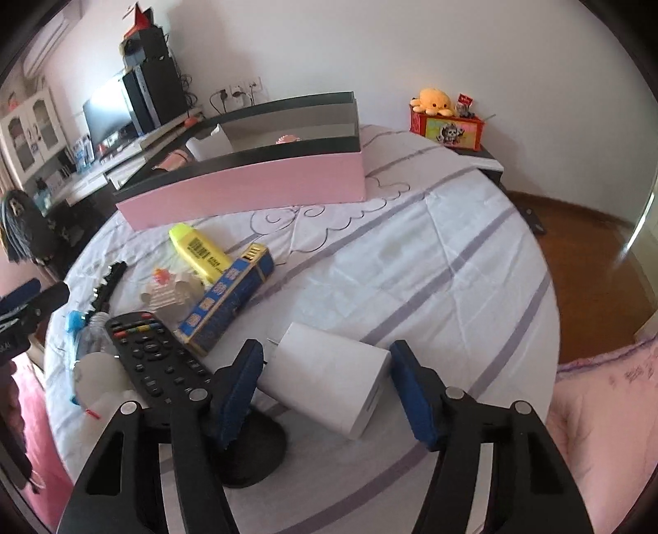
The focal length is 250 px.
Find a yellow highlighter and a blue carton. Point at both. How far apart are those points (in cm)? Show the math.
Yellow highlighter: at (202, 251), depth ~ 17.8 cm
Blue carton: at (230, 296), depth ~ 14.4 cm
Difference in the image plane ~ 5.0 cm
Depth difference = 17.8 - 14.4 = 3.4 cm
Total distance = sqrt(difference in the image plane**2 + depth difference**2) = sqrt(5.0**2 + 3.4**2) = 6.0 cm
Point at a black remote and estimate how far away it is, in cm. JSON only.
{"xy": [161, 357], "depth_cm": 11.8}
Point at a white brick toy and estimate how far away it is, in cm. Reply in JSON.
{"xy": [173, 296], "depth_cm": 14.0}
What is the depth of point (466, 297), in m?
0.133
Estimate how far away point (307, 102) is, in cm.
32.5
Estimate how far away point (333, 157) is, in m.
0.179
